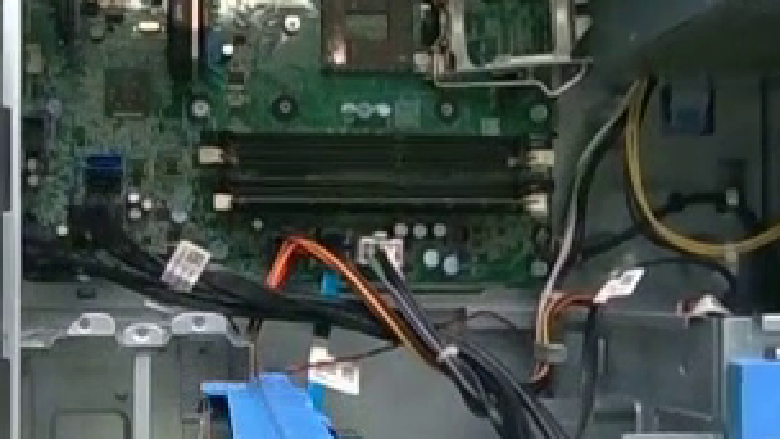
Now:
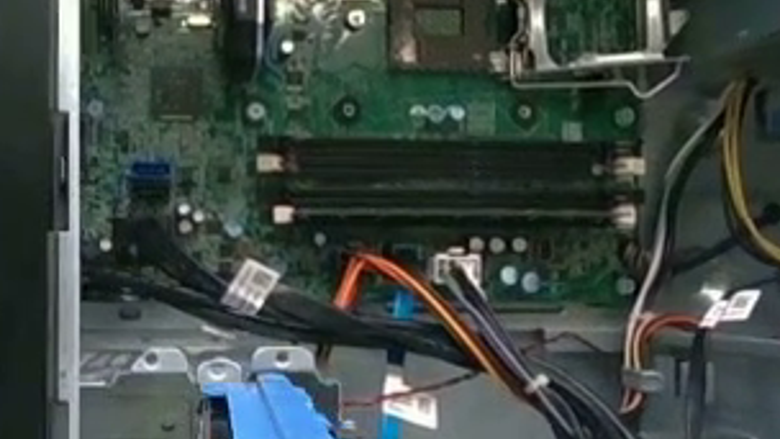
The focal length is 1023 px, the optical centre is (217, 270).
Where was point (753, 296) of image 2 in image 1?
[637, 274]
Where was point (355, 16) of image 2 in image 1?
[291, 22]
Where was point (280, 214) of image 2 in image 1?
[221, 201]
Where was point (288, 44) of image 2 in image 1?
[229, 48]
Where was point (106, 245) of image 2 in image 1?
[62, 230]
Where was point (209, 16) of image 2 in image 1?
[158, 22]
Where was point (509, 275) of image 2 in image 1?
[431, 259]
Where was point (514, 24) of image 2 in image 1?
[436, 29]
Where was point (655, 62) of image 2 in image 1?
[564, 63]
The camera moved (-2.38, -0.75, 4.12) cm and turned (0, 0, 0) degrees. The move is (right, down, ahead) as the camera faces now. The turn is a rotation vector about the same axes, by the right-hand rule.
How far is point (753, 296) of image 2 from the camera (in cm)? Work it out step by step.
In image 1: (637, 274)
Lens distortion: small
Without the rotation = (637, 274) rotated by (0, 0, 0) degrees = (637, 274)
Shift in x = 637 − 753 = -116 px
Pixels from centre = 637 − 217 = 420 px
Depth = (focal length × move right − pixels from centre × move ahead) ÷ shift = (1023 × (-2.38) − 420 × 4.12) ÷ (-116) = (-2434.74 − 1730.4) ÷ (-116) = -4165.14 ÷ (-116) = 35.9 cm
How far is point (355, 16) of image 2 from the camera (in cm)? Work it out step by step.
In image 1: (291, 22)
Lens distortion: small
Without the rotation = (291, 22) rotated by (0, 0, 0) degrees = (291, 22)
Shift in x = 291 − 355 = -64 px
Pixels from centre = 291 − 217 = 74 px
Depth = (focal length × move right − pixels from centre × move ahead) ÷ shift = (1023 × (-2.38) − 74 × 4.12) ÷ (-64) = (-2434.74 − 304.88) ÷ (-64) = -2739.62 ÷ (-64) = 42.8 cm
